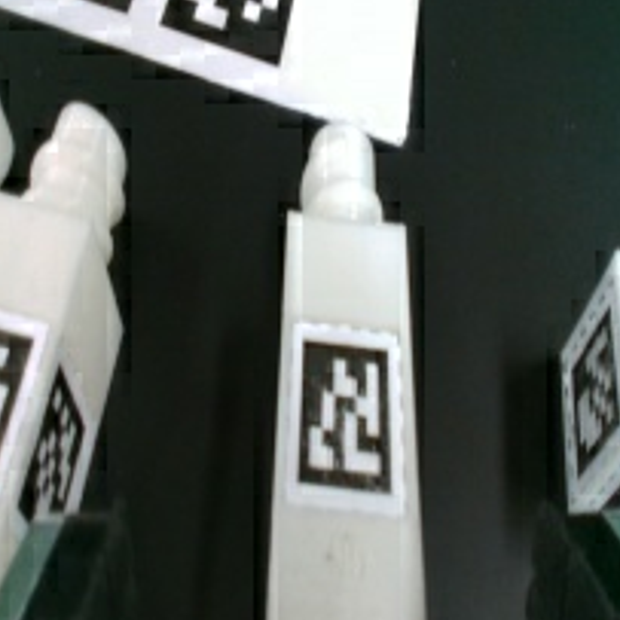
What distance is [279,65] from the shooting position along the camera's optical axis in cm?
18.1

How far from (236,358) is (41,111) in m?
0.090

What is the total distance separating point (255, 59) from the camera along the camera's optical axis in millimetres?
181

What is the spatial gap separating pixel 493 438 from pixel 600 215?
0.068 metres

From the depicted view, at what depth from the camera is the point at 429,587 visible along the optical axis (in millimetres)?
125

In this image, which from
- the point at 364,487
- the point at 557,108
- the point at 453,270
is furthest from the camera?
the point at 557,108

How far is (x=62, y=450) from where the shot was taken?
0.384ft

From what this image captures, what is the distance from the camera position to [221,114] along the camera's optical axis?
17.2 centimetres

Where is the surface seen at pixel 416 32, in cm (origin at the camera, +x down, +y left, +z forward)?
(-6.2, -4.3, 19.1)

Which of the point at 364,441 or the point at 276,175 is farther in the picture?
the point at 276,175

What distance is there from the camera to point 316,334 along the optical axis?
11.2 centimetres

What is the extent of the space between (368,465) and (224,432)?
4.8 centimetres

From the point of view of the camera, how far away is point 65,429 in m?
0.117

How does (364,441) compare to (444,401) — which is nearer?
(364,441)

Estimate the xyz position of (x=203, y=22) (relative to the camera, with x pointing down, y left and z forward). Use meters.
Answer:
(-0.063, 0.041, 0.186)

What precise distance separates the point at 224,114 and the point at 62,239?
0.228 feet

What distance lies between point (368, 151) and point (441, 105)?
0.179ft

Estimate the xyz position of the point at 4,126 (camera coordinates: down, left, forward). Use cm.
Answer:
(-3.1, 9.3, 14.6)

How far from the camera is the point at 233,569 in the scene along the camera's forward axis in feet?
0.404

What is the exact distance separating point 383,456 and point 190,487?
2.15 inches

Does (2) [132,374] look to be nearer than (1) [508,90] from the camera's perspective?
Yes

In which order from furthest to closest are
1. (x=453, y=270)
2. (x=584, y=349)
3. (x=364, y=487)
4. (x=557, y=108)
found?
1. (x=557, y=108)
2. (x=453, y=270)
3. (x=584, y=349)
4. (x=364, y=487)

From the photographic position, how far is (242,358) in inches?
5.59
